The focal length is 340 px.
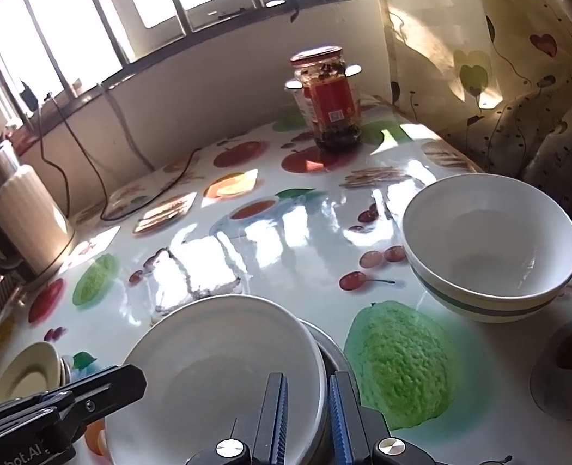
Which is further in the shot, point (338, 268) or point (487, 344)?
point (338, 268)

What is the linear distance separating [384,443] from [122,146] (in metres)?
0.726

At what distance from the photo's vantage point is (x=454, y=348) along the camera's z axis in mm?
177

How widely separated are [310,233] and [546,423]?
0.805ft

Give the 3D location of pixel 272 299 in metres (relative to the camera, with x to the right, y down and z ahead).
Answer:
(-0.011, 0.052, 0.259)

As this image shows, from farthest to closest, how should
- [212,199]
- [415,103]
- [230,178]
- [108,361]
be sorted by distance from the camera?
[415,103], [230,178], [212,199], [108,361]

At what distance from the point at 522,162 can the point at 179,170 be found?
1.870ft

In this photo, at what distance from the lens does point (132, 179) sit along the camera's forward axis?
68.4 cm

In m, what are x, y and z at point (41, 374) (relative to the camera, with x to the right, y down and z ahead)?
(-0.247, 0.125, 0.245)

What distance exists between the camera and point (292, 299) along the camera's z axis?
25.2 centimetres

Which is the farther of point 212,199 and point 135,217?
point 135,217

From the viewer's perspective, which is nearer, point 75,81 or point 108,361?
point 108,361

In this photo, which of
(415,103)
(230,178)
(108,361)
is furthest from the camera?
(415,103)

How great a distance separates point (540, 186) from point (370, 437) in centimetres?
50.8

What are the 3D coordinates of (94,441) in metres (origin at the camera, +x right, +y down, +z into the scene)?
(-0.159, 0.157, 0.198)

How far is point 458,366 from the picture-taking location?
0.167m

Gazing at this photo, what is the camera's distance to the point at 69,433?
0.273 ft

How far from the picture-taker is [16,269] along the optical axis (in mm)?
423

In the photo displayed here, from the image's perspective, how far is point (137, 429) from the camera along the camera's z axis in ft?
0.447

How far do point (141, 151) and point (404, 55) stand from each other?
537 millimetres

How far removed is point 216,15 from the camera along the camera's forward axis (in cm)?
55.5

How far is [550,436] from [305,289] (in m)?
0.201

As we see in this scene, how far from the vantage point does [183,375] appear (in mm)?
162
